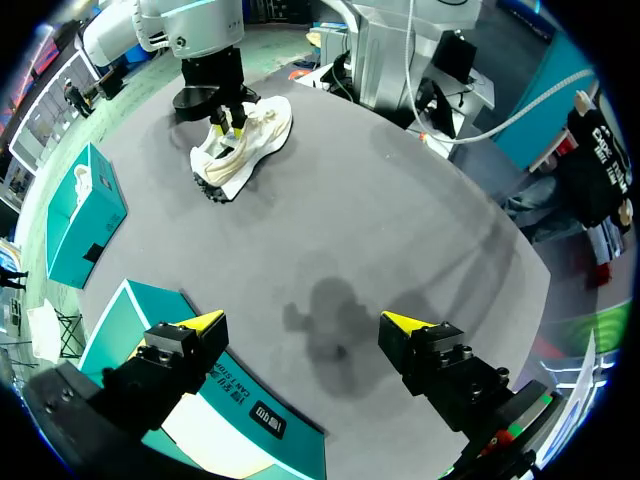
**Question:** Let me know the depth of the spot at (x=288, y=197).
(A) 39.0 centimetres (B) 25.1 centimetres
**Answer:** A

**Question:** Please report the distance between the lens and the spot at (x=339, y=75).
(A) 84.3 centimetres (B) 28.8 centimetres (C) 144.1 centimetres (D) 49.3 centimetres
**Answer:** A

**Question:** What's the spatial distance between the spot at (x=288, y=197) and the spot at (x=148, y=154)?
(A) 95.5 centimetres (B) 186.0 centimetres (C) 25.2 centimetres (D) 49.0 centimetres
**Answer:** D

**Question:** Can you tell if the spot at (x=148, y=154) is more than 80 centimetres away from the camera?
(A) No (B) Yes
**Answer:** A

